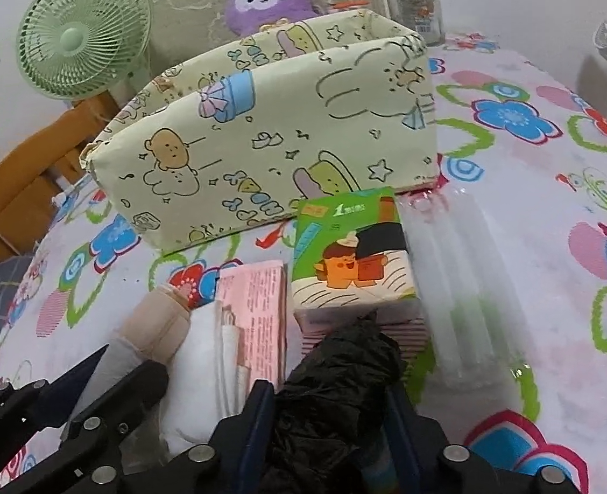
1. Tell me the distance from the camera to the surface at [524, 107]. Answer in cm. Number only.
24.0
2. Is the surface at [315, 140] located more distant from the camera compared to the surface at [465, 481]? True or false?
true
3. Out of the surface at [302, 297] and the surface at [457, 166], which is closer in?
surface at [302, 297]
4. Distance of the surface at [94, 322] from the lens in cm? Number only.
21.2
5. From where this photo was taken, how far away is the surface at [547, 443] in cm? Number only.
8.5
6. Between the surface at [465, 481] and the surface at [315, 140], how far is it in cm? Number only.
15.6
